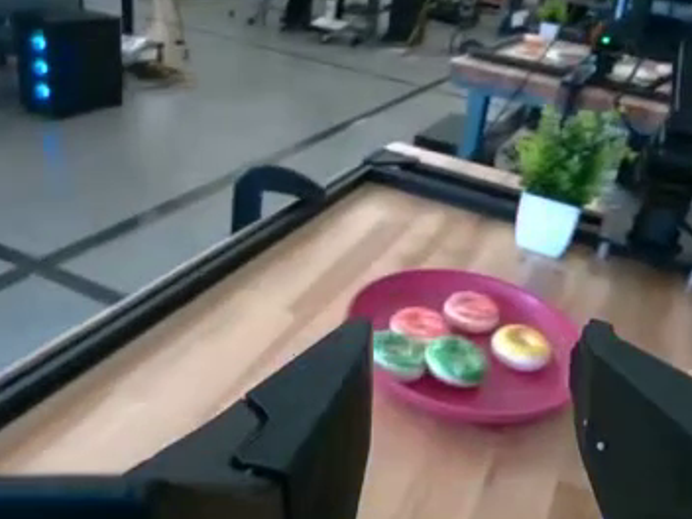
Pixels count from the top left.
**Question:** From this photo, how wide is the green-iced donut at (453, 354) (inches)? Reply in plain English.
**Answer:** I'd put it at 1.9 inches.

**Question:** The red plate — depth (inches)? Reply in plain English.
**Answer:** Looks like 19.0 inches.

